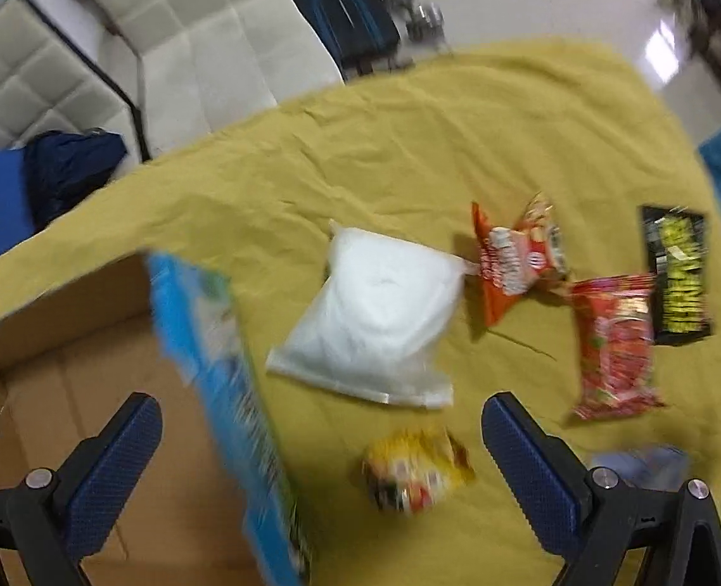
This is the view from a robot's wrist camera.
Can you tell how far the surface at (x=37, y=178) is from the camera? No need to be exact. 59 centimetres
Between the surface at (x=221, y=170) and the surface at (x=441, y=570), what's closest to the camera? The surface at (x=441, y=570)
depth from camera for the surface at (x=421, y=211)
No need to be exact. 31 centimetres
